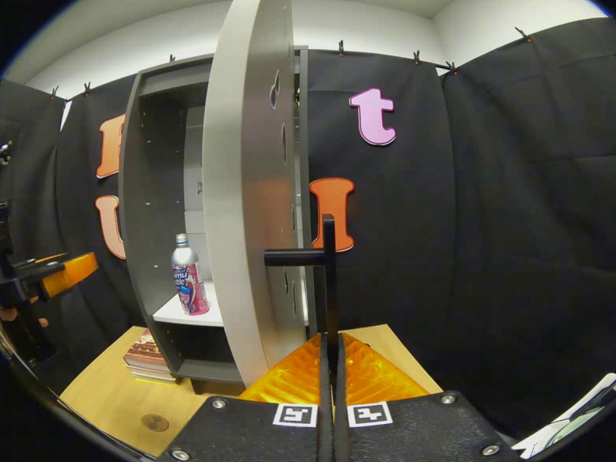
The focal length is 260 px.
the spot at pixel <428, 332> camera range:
37.7 cm
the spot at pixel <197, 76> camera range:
15.4 cm
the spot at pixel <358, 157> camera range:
33.3 cm
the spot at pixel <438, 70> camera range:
32.9 cm
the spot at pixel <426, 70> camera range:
31.8 cm
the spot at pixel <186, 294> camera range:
18.1 cm
